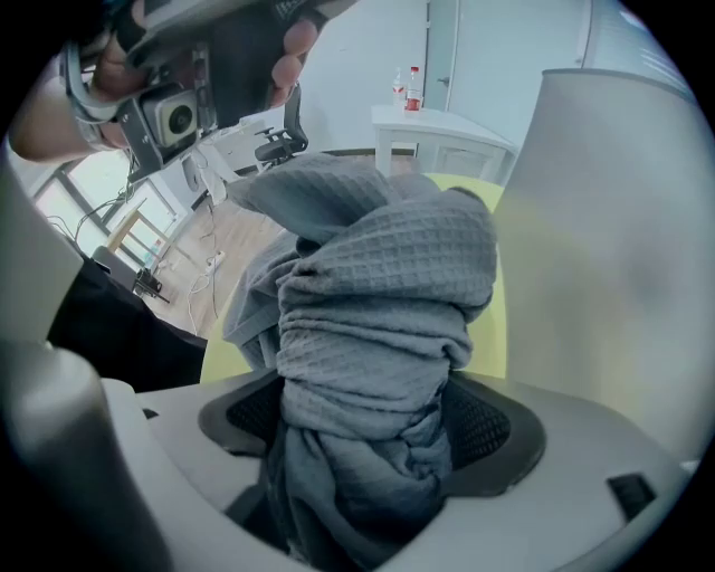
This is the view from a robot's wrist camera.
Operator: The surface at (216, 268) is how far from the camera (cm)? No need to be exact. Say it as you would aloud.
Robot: one hundred seventeen centimetres
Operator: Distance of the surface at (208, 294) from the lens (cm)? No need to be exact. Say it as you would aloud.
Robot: one hundred five centimetres
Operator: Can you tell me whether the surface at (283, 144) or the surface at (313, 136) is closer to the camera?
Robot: the surface at (283, 144)
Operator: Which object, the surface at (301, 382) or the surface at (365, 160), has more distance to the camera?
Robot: the surface at (365, 160)
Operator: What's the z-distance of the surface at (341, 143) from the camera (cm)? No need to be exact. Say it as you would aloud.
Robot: one hundred eighty-five centimetres
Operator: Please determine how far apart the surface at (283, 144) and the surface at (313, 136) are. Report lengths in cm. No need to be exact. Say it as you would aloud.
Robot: seventy-five centimetres
